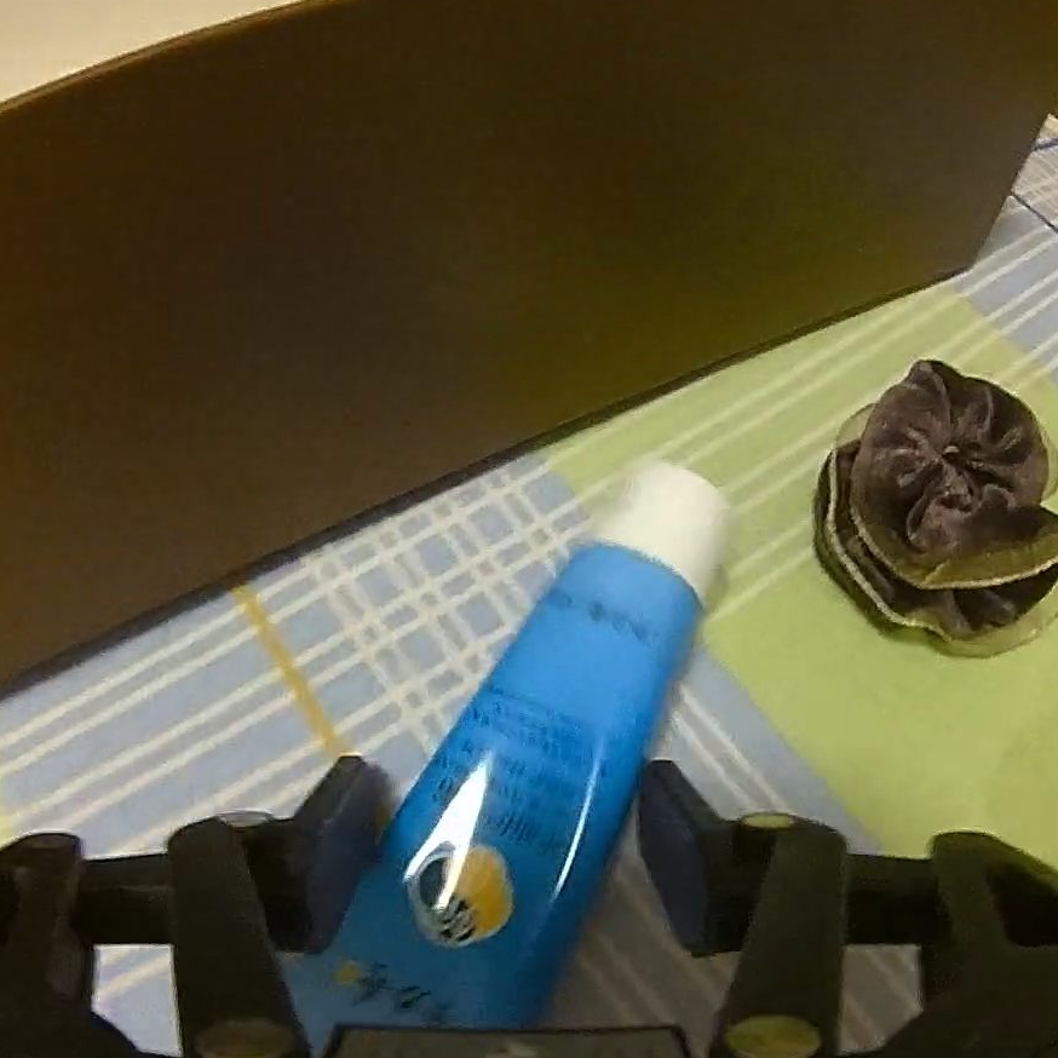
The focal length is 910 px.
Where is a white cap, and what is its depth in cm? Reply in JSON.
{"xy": [668, 513], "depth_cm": 17.5}
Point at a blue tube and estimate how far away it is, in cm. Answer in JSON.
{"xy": [459, 929], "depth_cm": 13.1}
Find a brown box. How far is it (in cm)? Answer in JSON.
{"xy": [137, 196], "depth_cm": 10.3}
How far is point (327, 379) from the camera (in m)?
0.154
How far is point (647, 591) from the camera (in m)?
0.164
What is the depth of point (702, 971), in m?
0.152
